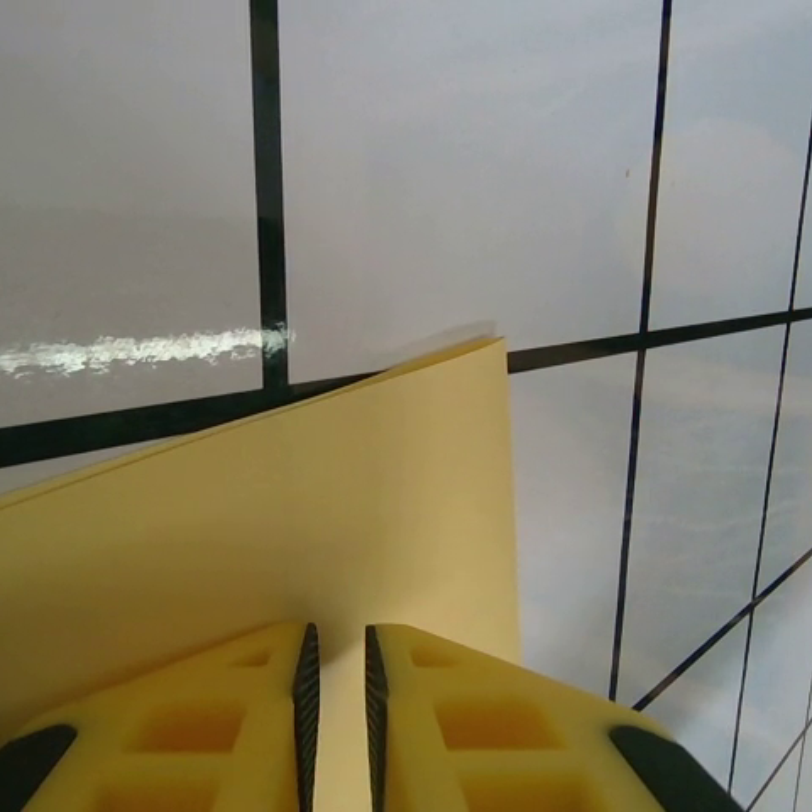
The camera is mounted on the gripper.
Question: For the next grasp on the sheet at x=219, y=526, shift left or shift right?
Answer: left

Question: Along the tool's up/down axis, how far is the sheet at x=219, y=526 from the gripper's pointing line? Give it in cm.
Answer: up 2.3 centimetres

